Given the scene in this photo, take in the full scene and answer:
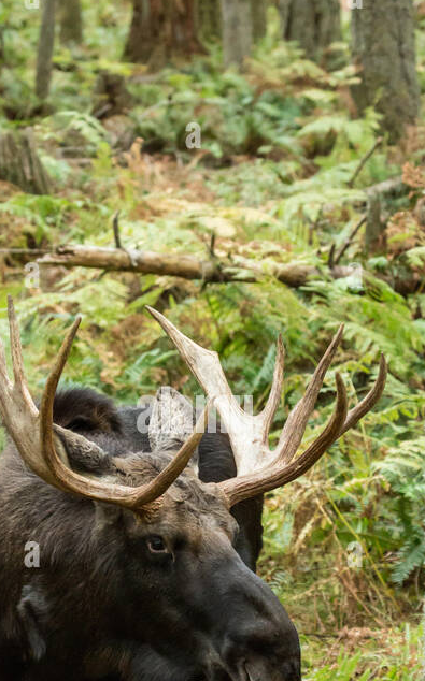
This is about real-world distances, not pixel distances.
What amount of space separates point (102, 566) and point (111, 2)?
2431 centimetres

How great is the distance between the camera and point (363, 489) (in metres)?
7.93

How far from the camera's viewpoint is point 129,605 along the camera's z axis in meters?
4.54

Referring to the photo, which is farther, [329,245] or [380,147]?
[380,147]

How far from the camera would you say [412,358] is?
8645mm

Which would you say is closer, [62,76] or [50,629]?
[50,629]

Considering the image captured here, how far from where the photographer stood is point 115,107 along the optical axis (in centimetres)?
1747

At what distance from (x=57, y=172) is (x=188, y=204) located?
297 cm

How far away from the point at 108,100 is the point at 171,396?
1290 centimetres

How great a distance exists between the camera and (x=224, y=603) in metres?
4.26

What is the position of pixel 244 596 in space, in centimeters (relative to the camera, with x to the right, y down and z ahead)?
(10, 80, 423)

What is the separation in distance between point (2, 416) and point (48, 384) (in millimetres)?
558

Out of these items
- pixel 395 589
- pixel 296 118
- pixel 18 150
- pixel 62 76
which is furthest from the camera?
pixel 62 76

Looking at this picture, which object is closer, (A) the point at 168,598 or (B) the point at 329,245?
(A) the point at 168,598

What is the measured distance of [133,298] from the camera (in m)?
9.55

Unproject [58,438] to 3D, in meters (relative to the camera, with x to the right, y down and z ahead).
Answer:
(-0.54, 0.35, 4.79)

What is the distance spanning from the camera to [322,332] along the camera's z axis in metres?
8.87

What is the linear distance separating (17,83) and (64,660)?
14317mm

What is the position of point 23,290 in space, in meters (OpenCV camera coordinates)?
(-1.40, -0.37, 10.11)

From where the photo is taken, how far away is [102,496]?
4452 mm

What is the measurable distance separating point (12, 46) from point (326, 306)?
550 inches

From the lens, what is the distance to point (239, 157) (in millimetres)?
15136

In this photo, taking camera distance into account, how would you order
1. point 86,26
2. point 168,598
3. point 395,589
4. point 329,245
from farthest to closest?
point 86,26
point 329,245
point 395,589
point 168,598
